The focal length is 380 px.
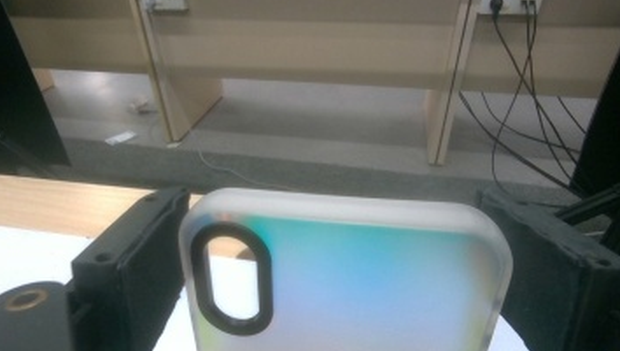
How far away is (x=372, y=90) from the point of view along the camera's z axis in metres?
2.32

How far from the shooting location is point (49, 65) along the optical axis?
1.63 metres

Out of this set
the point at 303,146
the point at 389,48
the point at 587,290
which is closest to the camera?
the point at 587,290

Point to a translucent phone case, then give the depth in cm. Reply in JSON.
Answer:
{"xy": [342, 306], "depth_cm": 8.4}

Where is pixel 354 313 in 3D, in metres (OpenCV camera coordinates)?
(0.010, 0.030, 0.084)

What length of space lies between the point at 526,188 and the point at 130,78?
2.36 m

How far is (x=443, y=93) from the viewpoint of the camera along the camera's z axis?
1479 millimetres

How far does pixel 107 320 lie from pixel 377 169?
157.5 cm

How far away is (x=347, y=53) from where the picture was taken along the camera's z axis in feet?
4.80

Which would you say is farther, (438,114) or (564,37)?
(438,114)

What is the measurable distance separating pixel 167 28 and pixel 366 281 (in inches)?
63.94

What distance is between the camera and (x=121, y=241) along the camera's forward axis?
0.241 feet

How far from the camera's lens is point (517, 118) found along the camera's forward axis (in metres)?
1.89

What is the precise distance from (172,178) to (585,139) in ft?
4.65

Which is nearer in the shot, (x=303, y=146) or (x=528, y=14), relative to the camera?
(x=528, y=14)

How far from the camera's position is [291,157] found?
1.69 meters

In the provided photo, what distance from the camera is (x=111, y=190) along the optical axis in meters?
0.42

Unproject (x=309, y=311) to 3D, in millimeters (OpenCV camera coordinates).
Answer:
(0, 31, 85)
